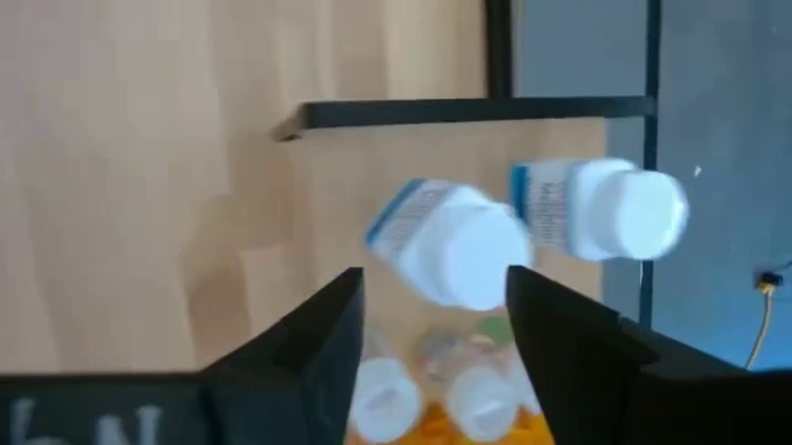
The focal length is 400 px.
Q1. How wide is the white bottle at pixel [600, 208] where the fingers would close on it? Tell me briefly.
A1. I'd say 48 millimetres.

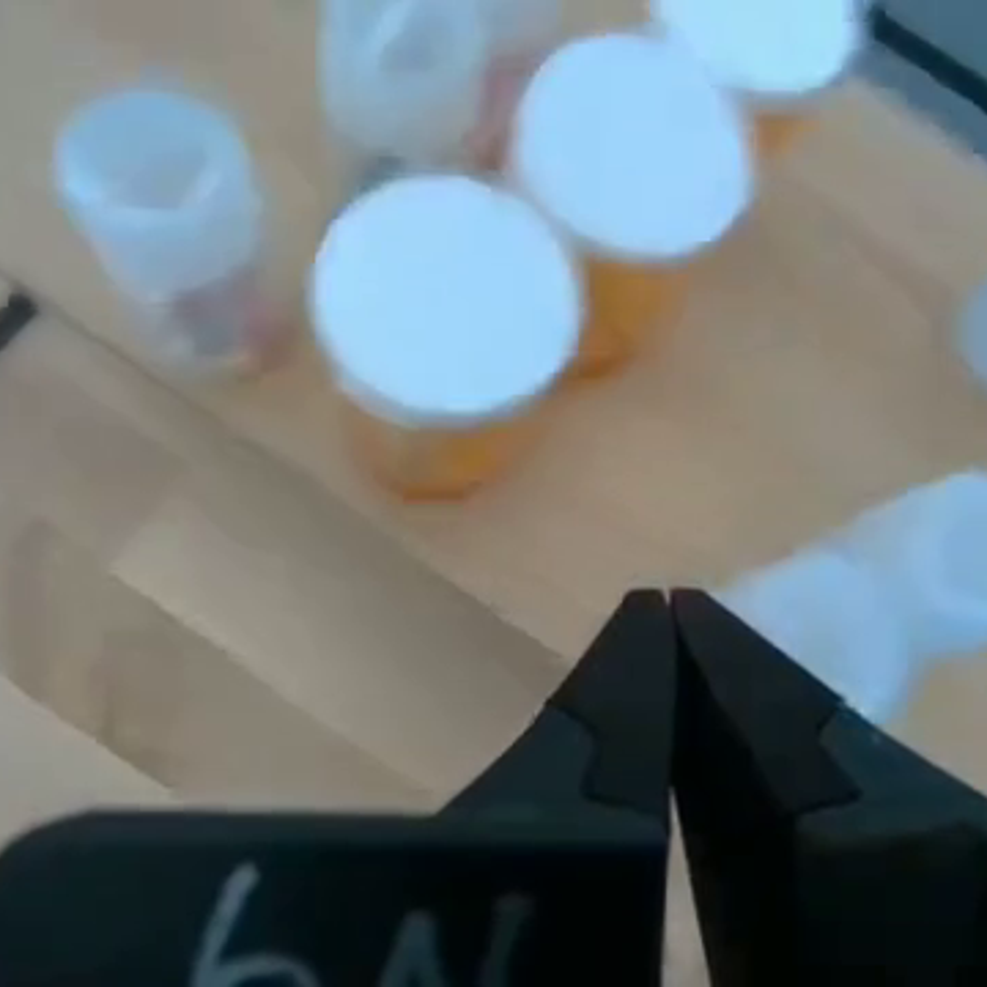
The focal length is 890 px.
Q2. How wide is the cap at pixel [448, 302] where the fingers would close on it? Tell me briefly.
A2. I'd say 44 millimetres.

